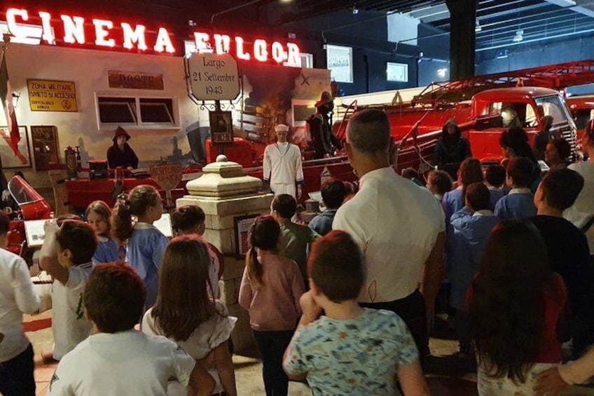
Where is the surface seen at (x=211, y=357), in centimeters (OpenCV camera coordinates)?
(-45, 83, 230)

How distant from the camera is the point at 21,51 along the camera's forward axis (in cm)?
1073

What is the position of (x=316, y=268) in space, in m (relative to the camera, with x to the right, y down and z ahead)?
(0.07, 0.25, 1.58)

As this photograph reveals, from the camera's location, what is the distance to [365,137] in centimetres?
194

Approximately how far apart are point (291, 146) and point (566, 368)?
5.64 m

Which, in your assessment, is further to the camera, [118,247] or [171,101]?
[171,101]

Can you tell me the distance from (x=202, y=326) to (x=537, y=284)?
1.53 metres

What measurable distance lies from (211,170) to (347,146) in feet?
7.54

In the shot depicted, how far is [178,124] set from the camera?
13789mm

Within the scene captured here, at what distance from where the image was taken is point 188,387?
6.31ft

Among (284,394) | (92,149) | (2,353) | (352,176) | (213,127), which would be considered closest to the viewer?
(2,353)

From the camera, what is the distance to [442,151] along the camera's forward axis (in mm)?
7289

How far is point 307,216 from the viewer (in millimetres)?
5055

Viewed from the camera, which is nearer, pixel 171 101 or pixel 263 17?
pixel 171 101

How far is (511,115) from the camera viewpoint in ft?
31.3

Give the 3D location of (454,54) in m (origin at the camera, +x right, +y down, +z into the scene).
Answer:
(6.41, -5.86, 18.09)

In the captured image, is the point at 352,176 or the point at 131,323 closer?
the point at 131,323

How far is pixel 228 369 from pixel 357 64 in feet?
76.7

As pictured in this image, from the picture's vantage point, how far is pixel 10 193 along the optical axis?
7.33 metres

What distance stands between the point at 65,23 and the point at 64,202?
6110mm

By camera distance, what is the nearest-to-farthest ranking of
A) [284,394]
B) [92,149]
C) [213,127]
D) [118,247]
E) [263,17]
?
1. [284,394]
2. [118,247]
3. [213,127]
4. [92,149]
5. [263,17]

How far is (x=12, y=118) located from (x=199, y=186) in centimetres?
637

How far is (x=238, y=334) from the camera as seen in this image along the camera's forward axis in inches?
163
